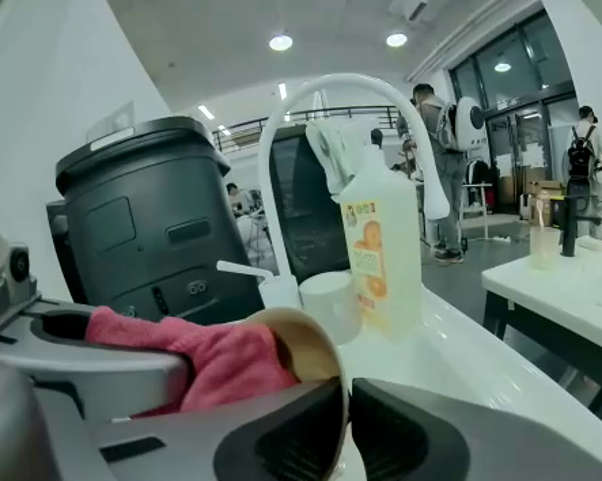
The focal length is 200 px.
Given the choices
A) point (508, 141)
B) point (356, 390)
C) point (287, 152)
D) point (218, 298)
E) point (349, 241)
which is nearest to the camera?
point (356, 390)

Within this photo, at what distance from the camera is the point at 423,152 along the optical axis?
19.2cm

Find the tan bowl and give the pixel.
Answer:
(301, 341)

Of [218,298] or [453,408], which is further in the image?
[218,298]

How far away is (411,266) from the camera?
24.2 centimetres

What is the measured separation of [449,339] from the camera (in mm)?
204

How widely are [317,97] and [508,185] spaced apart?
5.280m

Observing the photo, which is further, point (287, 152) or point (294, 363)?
point (287, 152)

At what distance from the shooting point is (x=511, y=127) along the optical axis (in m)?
2.764

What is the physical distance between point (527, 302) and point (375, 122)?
0.427 m

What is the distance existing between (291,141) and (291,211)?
0.875 feet

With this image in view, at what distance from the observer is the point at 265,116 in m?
5.303

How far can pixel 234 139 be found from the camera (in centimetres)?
507.8

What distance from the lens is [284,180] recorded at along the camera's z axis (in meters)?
0.803

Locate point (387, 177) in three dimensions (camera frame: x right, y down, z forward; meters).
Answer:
(0.104, -0.081, 0.238)

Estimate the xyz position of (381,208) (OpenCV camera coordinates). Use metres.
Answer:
(0.091, -0.039, 0.227)

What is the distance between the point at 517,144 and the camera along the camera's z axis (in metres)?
2.719

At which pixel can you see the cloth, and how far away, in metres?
(196, 362), 0.101 metres

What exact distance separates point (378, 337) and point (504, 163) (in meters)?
5.370
